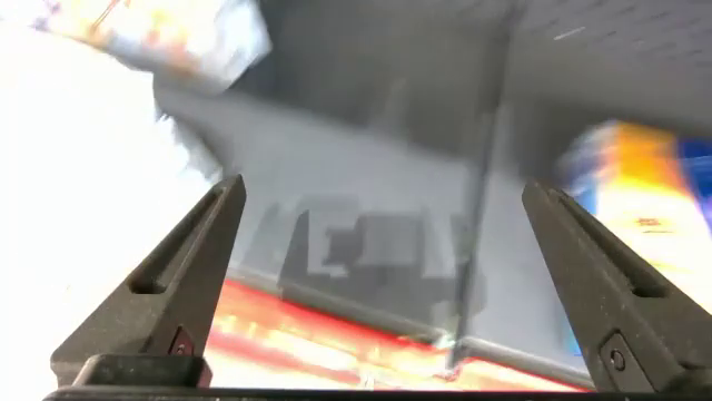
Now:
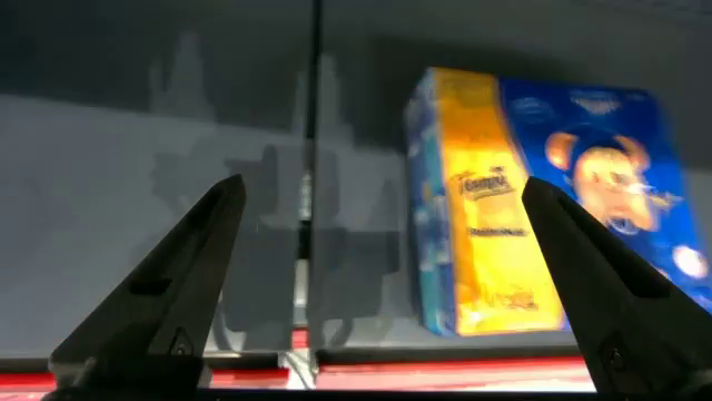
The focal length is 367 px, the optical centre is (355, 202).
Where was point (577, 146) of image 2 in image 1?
out of view
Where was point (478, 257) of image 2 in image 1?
hidden
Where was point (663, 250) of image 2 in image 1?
out of view
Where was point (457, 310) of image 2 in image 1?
hidden
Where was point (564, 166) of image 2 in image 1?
out of view
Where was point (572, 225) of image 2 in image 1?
on the gripper
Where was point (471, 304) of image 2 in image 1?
hidden
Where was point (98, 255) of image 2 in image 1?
[309, 230]
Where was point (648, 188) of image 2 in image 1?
out of view
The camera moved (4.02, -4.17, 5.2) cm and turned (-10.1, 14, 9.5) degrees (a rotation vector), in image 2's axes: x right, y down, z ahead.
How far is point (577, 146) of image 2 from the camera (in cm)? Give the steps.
Match in image 1: out of view, so can't triangulate
Estimated depth ≈ 21.1 cm
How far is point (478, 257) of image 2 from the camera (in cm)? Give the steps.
Match in image 1: hidden, so can't triangulate
Estimated depth ≈ 18.0 cm
